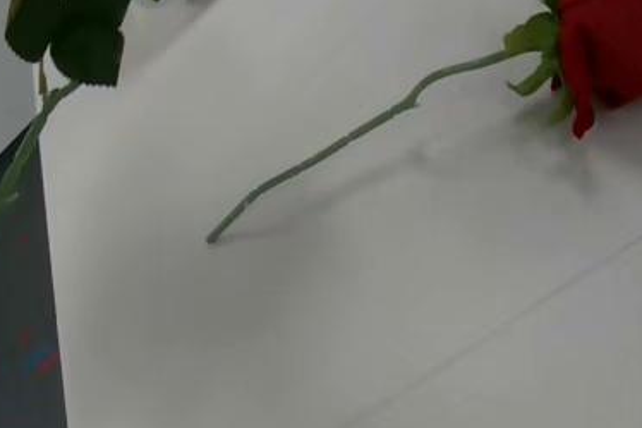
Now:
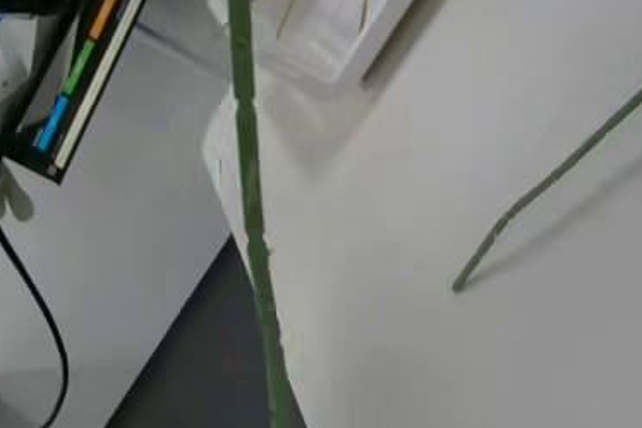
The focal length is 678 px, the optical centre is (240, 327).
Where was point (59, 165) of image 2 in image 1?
out of view
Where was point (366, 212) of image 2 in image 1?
[157, 136]
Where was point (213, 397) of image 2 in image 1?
[16, 256]
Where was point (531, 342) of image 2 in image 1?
[251, 311]
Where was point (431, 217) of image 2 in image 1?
[208, 163]
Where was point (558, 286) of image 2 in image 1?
[285, 266]
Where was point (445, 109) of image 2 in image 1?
[248, 55]
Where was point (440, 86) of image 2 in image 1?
[251, 29]
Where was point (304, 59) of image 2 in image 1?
out of view
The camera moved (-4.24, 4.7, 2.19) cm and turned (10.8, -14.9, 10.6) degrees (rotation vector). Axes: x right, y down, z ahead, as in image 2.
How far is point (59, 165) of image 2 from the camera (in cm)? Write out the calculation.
In image 1: out of view, so can't triangulate
Depth by eye ~ 187.3 cm
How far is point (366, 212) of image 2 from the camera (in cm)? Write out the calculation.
In image 1: (157, 136)
Lens distortion: small
Without the rotation = (157, 136) rotated by (-10.8, 14.9, -10.6) degrees = (313, 270)
Parallax in y = 270 - 212 = 58 px
Pixels from centre = 270 - 327 = -57 px
Depth = (focal length * move down - pixels from centre * move ahead) / parallax = (678 * 4.7 - (-57) * 2.19) / 58 = (3186.6 - (-124.83)) / 58 = 3311.43 / 58 = 57.1 cm
